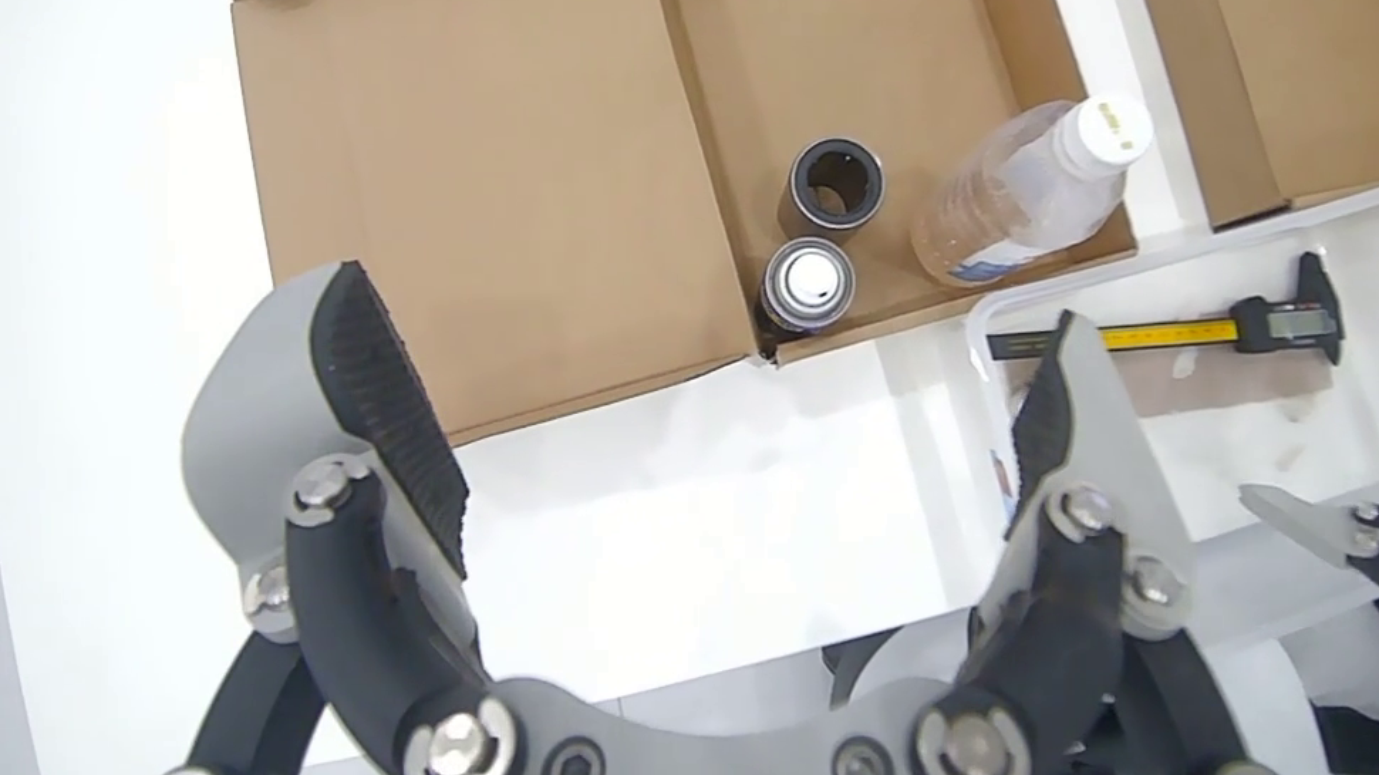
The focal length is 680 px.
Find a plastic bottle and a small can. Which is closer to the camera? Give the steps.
Plastic bottle: at (1047, 178), depth ≈ 27.8 cm
Small can: at (806, 293), depth ≈ 32.0 cm
Depths: 27.8 < 32.0
Answer: plastic bottle
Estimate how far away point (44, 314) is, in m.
0.412
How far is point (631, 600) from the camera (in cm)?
40.2
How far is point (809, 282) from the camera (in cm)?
32.0
